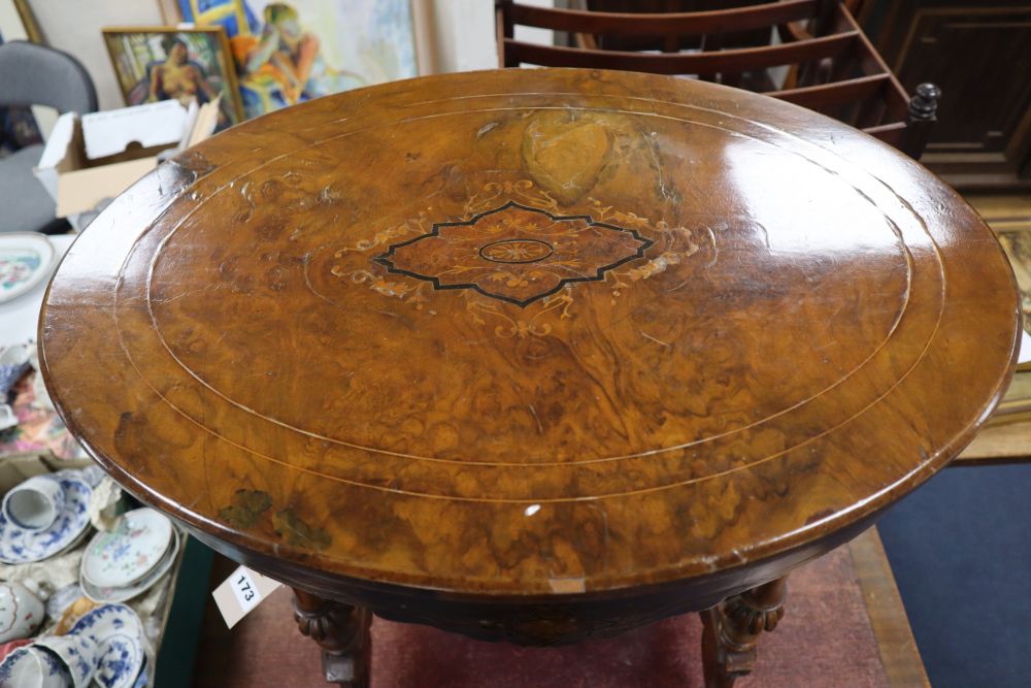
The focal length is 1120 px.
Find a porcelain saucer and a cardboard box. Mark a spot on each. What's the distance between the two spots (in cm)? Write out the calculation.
Porcelain saucer: at (138, 584), depth ≈ 146.2 cm
Cardboard box: at (114, 150), depth ≈ 209.3 cm
Gap in the image plane ≈ 72.6 cm
Depth gap = 209.3 - 146.2 = 63.1 cm
Total distance = √(gap in the image plane² + depth gap²) = √(72.6² + 63.1²) = 96.2 cm
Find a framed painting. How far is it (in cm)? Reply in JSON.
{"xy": [175, 67], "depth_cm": 244.1}
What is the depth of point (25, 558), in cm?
151.5
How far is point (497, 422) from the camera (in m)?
1.000
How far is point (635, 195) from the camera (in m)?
1.238
